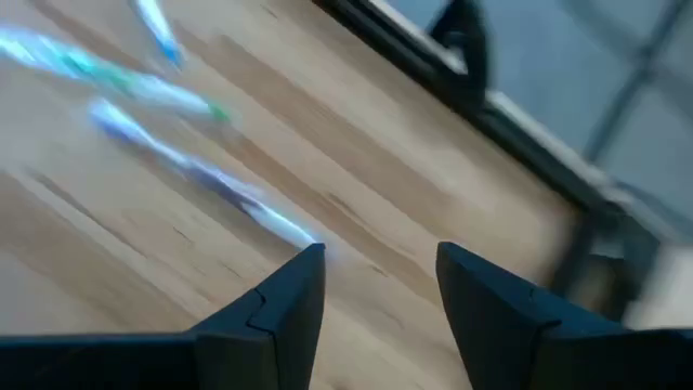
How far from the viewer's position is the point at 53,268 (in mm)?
217

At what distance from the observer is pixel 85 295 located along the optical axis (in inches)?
8.61

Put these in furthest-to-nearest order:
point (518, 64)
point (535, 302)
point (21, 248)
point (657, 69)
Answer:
1. point (657, 69)
2. point (518, 64)
3. point (21, 248)
4. point (535, 302)

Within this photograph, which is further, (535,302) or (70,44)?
(70,44)

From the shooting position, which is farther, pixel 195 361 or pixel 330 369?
pixel 330 369

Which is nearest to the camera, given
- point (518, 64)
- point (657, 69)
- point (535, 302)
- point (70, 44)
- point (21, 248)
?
point (535, 302)

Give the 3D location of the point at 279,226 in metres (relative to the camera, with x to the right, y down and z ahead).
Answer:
(-0.052, 0.023, 0.250)

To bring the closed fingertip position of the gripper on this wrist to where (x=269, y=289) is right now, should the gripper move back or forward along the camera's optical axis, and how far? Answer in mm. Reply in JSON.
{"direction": "back", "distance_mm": 36}

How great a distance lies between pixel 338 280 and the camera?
0.837 ft

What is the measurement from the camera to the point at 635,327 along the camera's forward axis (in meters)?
0.283

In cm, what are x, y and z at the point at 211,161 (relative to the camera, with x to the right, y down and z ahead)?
(-10.0, -2.3, 24.7)

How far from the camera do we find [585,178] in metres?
0.295

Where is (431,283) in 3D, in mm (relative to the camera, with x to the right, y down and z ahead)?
(61, 68, 271)

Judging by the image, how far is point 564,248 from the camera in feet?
0.985

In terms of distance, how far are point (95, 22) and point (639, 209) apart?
1.475 feet

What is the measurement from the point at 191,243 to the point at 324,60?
0.169 m

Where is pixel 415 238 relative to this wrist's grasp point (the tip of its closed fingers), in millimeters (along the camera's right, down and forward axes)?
(38, 16, 163)

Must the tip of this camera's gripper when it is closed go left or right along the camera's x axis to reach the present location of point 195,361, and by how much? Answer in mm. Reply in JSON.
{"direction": "left", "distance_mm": 26}

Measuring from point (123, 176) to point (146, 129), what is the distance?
0.035 meters

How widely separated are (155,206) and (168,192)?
0.012 m

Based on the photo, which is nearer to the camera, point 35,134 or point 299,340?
point 299,340

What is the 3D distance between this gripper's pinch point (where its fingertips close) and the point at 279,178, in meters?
0.163

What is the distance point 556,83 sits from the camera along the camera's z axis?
4.891 feet

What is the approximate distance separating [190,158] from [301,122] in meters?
0.083

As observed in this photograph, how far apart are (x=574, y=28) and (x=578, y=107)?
1.239 feet

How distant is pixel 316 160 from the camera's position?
0.865 ft

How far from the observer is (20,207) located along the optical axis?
0.218m
